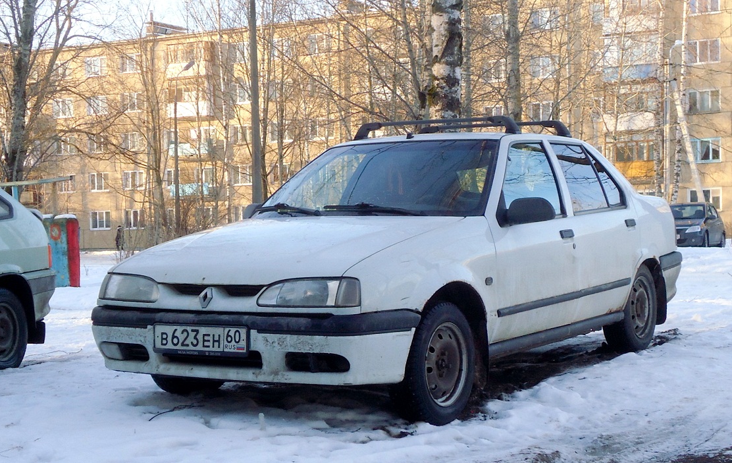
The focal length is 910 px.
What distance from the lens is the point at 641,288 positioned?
22.9 ft

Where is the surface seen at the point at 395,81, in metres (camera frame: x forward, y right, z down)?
(19.24, 0.64, -3.17)

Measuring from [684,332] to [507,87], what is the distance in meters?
13.8

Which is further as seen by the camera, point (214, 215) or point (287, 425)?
point (214, 215)

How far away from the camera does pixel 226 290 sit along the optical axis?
4.44 meters

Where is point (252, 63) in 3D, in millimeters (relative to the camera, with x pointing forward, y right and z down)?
(19264, -2415, -3570)

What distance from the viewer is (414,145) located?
19.2 feet

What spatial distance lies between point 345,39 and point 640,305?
13.2m

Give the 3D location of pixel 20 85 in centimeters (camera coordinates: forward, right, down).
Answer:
(1963, -751, -317)

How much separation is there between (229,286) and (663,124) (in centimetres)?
4347

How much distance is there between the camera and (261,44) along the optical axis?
37436 millimetres

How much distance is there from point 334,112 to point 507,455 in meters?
20.7

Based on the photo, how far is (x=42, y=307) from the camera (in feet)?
22.9

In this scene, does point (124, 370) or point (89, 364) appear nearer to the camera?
point (124, 370)

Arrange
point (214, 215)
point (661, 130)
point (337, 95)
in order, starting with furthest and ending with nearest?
point (661, 130) → point (214, 215) → point (337, 95)

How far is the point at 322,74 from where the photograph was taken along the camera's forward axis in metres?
28.4

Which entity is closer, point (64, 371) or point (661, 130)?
point (64, 371)

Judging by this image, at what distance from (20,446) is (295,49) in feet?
91.4

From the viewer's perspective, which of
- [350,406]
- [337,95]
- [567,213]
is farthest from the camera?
[337,95]

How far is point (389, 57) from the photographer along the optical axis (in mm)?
17428

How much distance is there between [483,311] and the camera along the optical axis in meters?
4.92

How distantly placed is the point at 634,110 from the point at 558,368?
39038mm

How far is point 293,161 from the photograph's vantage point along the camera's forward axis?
46114mm
